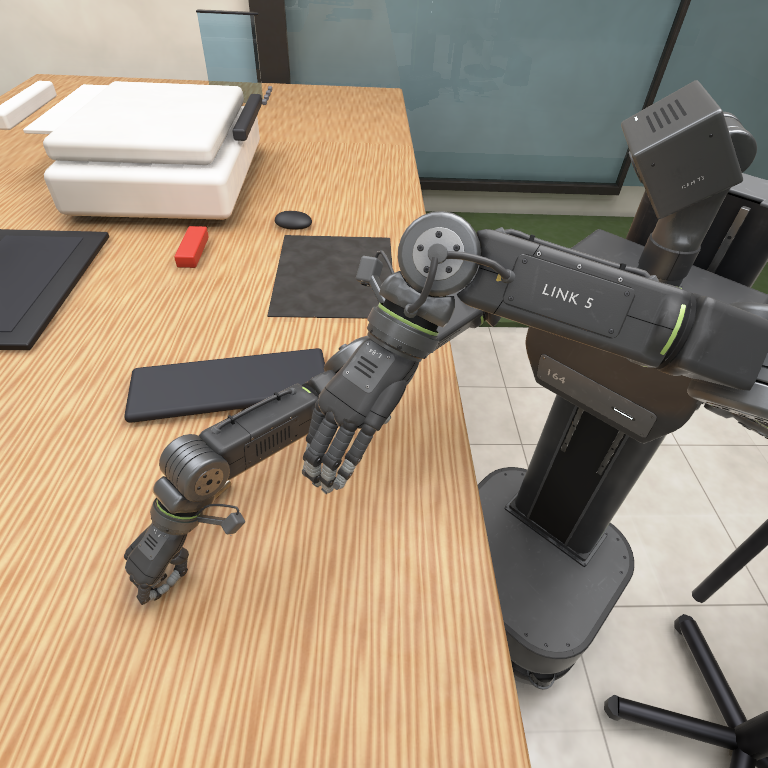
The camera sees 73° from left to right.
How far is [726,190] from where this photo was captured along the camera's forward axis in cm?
62.2

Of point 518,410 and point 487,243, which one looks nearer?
point 487,243

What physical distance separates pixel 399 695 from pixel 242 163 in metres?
1.50

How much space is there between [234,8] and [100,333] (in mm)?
2115

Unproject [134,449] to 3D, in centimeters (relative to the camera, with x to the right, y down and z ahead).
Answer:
(-43.9, 11.5, 91.5)

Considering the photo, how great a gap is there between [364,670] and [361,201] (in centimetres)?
136.3

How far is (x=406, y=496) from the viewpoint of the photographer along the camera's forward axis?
0.87 meters

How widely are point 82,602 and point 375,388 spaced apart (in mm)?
580

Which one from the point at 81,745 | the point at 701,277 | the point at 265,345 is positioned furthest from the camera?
the point at 265,345

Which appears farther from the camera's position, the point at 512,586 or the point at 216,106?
the point at 216,106

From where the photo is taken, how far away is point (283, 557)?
783 millimetres

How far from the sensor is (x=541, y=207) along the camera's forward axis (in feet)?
10.46

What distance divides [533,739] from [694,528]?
87.9 cm

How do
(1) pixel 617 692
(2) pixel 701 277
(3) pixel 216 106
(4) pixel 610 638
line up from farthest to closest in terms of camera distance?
(3) pixel 216 106 → (4) pixel 610 638 → (1) pixel 617 692 → (2) pixel 701 277

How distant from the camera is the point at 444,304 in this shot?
0.42 meters

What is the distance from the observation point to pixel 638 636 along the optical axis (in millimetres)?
1446

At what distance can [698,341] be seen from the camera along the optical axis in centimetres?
39.3

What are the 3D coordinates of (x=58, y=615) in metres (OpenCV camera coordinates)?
(-0.444, 0.315, 0.709)

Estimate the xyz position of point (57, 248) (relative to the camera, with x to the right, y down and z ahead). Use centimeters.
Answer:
(-83.8, -34.8, 133.5)

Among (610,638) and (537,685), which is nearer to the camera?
(537,685)

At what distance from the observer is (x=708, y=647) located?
53.52 inches

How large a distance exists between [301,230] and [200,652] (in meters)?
1.14

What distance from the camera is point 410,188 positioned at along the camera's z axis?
1737 millimetres
